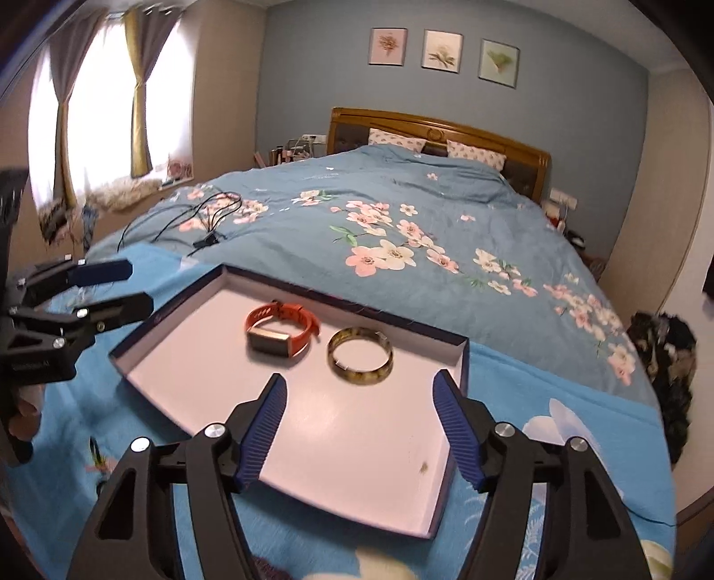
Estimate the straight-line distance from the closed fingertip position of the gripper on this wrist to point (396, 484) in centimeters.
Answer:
9.8

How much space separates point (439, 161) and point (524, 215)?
722 mm

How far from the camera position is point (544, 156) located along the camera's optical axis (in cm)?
145.4

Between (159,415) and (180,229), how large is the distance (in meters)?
0.700

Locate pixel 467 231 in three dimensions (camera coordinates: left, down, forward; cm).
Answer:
(-37.0, -26.4, 85.5)

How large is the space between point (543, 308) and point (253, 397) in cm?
60.3

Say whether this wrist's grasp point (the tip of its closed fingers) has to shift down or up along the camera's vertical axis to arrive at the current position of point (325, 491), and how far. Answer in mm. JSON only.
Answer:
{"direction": "down", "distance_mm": 87}

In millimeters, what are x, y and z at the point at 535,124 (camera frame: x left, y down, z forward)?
(-1337, -1393, 1388)

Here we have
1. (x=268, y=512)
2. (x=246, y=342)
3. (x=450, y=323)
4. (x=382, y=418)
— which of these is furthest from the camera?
(x=450, y=323)

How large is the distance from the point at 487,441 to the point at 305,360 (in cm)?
19.6

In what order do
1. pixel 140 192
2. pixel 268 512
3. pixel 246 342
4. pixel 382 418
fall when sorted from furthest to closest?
1. pixel 140 192
2. pixel 246 342
3. pixel 382 418
4. pixel 268 512

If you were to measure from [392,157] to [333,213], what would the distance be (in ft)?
4.263

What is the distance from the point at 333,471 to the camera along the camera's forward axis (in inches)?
6.63

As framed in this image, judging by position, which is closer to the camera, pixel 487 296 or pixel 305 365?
pixel 305 365

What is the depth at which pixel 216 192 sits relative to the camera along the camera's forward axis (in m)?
0.940

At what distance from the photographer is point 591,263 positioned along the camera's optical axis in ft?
5.511

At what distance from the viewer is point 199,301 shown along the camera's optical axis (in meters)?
0.285

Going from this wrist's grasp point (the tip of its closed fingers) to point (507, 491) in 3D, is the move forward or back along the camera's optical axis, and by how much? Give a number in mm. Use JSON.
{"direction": "back", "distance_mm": 80}

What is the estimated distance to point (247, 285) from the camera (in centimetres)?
30.9

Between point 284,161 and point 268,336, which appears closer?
point 268,336

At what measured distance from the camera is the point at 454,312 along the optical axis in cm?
43.9

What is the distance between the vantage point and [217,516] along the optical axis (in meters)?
0.042

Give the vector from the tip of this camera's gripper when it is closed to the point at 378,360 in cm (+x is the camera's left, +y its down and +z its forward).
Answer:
(-1.8, 1.2, 12.7)

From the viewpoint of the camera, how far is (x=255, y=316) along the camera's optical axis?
0.870 ft

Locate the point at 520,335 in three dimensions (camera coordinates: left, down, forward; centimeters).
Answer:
(-28.9, 4.7, 42.7)

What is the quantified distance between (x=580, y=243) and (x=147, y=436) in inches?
98.99

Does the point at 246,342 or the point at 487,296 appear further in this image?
the point at 487,296
